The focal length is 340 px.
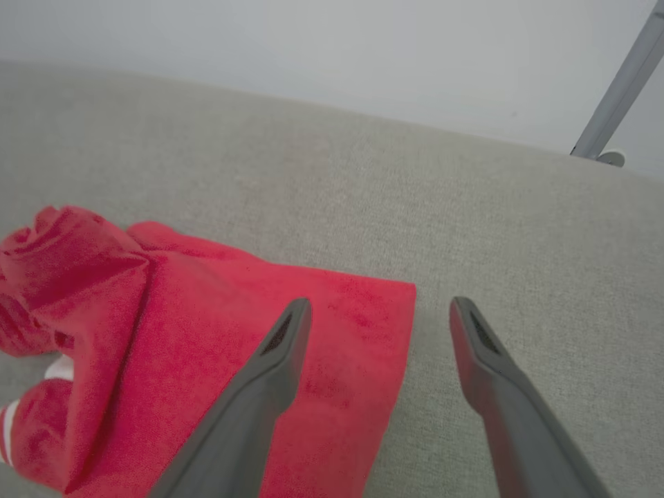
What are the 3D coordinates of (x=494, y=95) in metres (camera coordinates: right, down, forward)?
(0.231, -0.219, 0.457)

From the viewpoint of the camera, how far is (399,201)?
0.275 meters

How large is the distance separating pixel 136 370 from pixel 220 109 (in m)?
0.290

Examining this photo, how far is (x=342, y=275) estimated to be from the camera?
0.686ft

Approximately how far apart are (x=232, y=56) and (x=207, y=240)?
0.400 meters

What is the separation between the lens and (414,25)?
42.3 centimetres

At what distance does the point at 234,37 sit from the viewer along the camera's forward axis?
0.504 m

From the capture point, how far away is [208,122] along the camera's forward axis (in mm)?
356

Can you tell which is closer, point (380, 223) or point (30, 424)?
point (30, 424)

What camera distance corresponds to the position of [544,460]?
0.056 metres

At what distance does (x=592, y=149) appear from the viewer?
468 millimetres

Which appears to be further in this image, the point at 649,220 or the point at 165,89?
the point at 165,89

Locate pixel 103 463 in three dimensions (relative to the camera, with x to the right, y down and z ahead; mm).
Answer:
(-100, 94, 156)

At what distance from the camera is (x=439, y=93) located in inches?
18.83

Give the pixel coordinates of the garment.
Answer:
(164, 346)

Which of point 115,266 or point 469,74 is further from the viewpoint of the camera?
point 469,74

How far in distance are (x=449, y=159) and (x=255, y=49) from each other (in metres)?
0.363

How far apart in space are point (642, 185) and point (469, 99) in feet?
0.843
